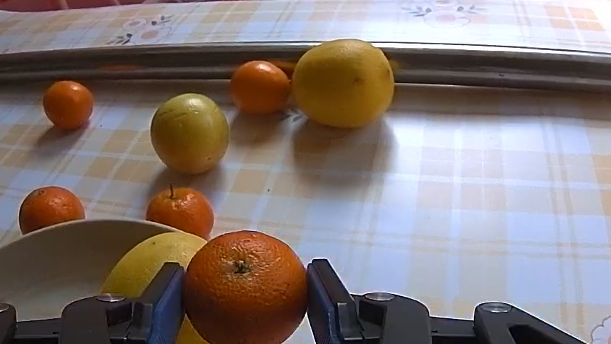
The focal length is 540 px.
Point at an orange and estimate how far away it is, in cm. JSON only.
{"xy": [246, 289], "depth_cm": 12.9}
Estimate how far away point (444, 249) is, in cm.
24.5
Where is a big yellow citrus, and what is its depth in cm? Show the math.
Pixel: (344, 92)
Edge pixels: (291, 84), (394, 84)
Size in pixels = 394 - 291 = 103 px
Physical size: about 6.3 cm
Distance from the camera = focal length * physical size / size in pixels = 540 * 6.3 / 103 = 33.0 cm
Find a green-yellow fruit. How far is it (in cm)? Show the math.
Pixel: (190, 133)
Edge pixels: (172, 97), (209, 171)
Size in pixels = sqrt((209 - 172)^2 + (171 - 97)^2) = 83 px
Physical size: about 4.8 cm
Distance from the camera = focal length * physical size / size in pixels = 540 * 4.8 / 83 = 31.2 cm
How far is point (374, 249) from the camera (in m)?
0.26
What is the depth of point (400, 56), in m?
0.34
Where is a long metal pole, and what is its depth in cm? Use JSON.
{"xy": [521, 64], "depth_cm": 31.1}
